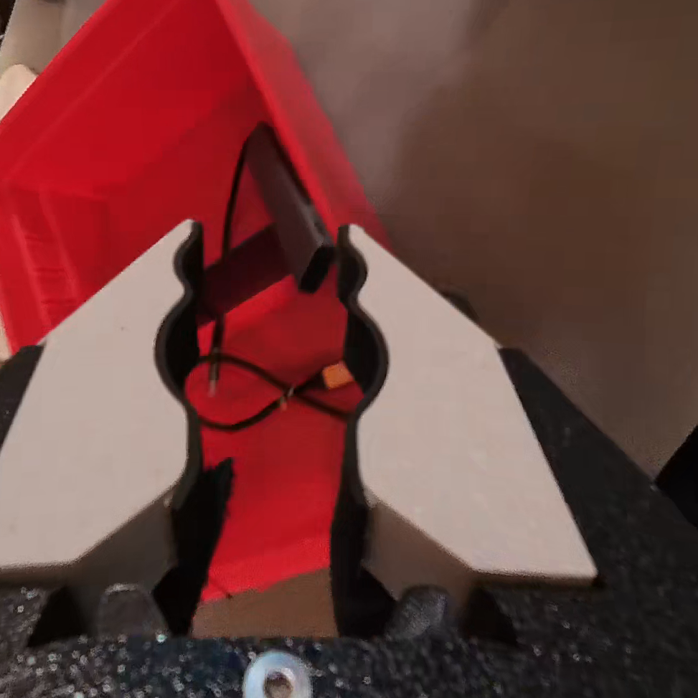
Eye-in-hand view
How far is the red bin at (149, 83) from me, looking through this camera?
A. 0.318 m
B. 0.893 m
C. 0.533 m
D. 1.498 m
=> A
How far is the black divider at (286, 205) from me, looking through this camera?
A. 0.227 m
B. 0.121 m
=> A
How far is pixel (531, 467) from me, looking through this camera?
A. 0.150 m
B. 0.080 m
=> B
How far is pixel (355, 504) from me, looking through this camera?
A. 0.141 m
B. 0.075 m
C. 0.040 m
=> B
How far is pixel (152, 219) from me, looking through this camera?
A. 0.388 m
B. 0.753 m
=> A
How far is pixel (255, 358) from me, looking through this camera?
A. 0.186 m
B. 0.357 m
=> B
